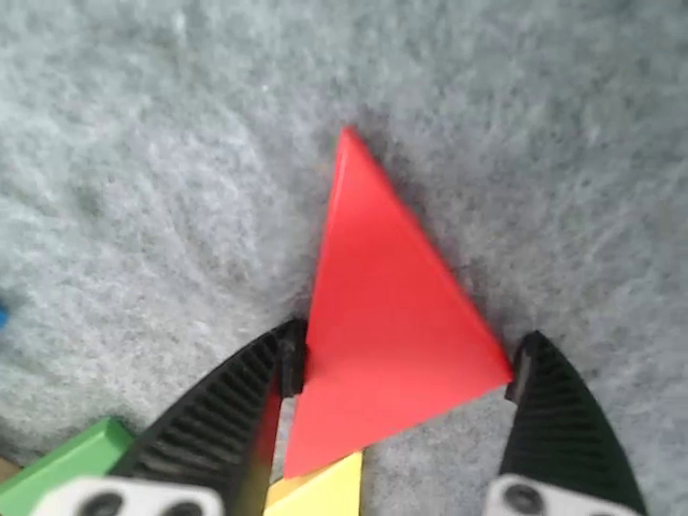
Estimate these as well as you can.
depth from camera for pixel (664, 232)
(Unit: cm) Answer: 10 centimeters
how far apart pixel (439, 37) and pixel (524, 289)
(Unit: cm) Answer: 6 centimeters
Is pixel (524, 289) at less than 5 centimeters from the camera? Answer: no
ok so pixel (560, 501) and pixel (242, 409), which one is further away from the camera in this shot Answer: pixel (242, 409)
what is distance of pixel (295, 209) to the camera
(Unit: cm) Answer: 10 centimeters
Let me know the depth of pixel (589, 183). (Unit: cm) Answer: 10 centimeters
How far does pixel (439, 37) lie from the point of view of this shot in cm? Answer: 8 centimeters
